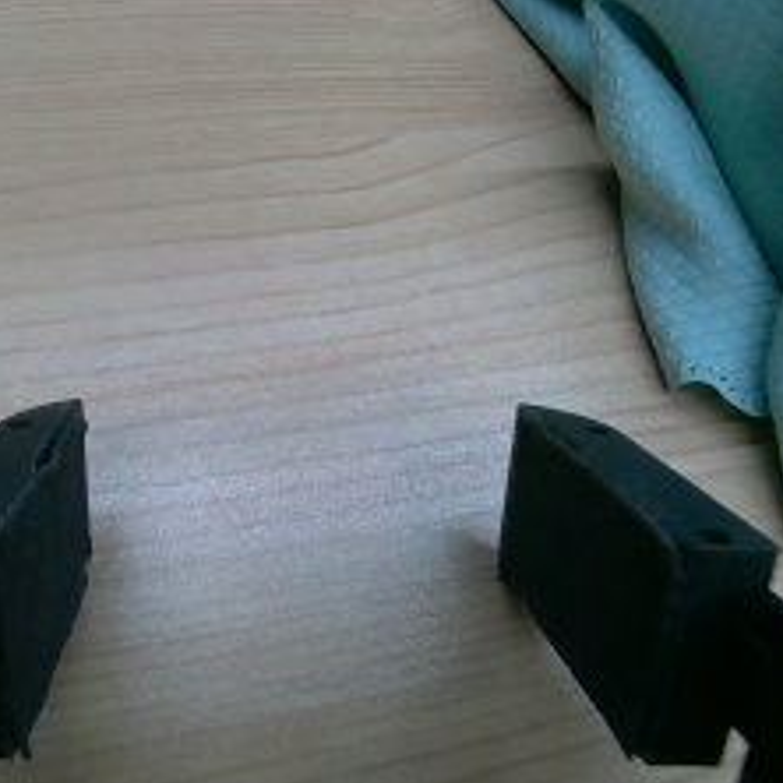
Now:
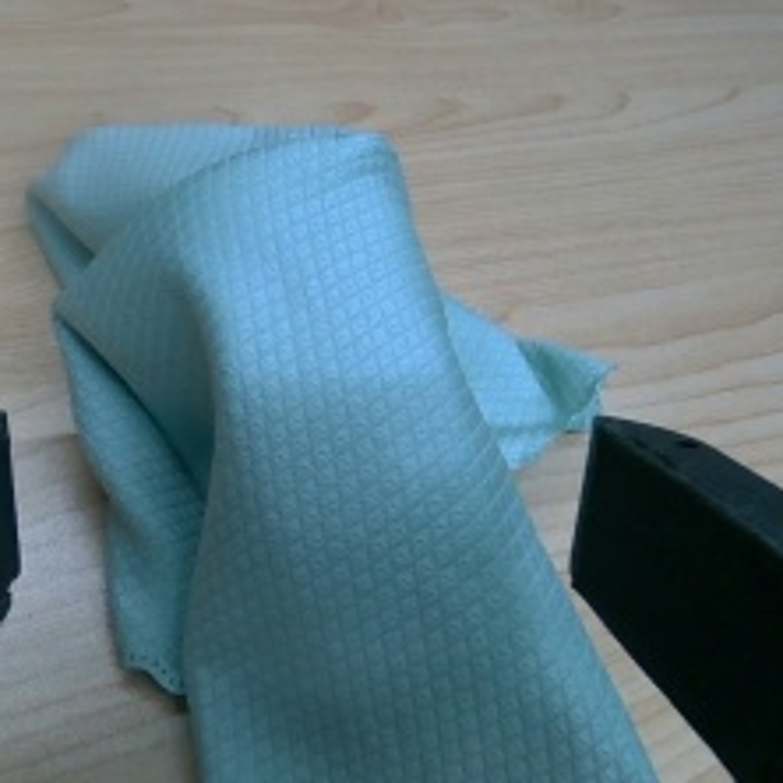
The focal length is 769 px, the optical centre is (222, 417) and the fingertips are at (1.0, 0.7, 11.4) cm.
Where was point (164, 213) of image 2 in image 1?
out of view
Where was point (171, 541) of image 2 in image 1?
[740, 244]
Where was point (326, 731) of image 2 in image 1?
out of view
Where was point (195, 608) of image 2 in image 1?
out of view
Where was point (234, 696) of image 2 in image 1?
out of view
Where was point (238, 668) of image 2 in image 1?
out of view
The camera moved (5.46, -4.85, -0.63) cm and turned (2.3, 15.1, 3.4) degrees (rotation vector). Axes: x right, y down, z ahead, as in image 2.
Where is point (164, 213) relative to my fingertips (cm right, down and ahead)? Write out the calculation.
In image 1: out of view, so can't triangulate
Depth: about 14.0 cm
Right of the camera = (x - centre x) * depth / focal length = (164 - 222) * 14.0 / 769 = -1.1 cm
Down from the camera = (y - centre y) * depth / focal length = (213 - 417) * 14.0 / 769 = -3.7 cm
Offset = (right, down, depth) - fingertips = (-1.1, -3.7, 14.0) - (1.0, 0.7, 11.4) = (-2.1, -4.4, 2.6) cm
Between the fingers? no
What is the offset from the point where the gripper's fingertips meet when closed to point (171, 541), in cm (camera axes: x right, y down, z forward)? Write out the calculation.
In image 1: (740, 244)
Lens distortion: small
Without the rotation = (740, 244) rotated by (-2.3, -15.1, -3.4) degrees = (474, 274)
Parallax in x = 474 - 171 = 303 px
Pixels from centre = 474 - 222 = 252 px
Depth = (focal length * move right - pixels from centre * move ahead) / parallax = (769 * 5.46 - 252 * (-0.63)) / 303 = (4198.74 - (-158.76)) / 303 = 4357.5 / 303 = 14.4 cm
Right of the camera = (x - centre x) * depth / focal length = (171 - 222) * 14.4 / 769 = -1.0 cm
Down from the camera = (y - centre y) * depth / focal length = (541 - 417) * 14.4 / 769 = 2.3 cm
Offset = (right, down, depth) - fingertips = (-1.0, 2.3, 14.4) - (1.0, 0.7, 11.4) = (-2.0, 1.6, 3.0) cm
Between the fingers? no
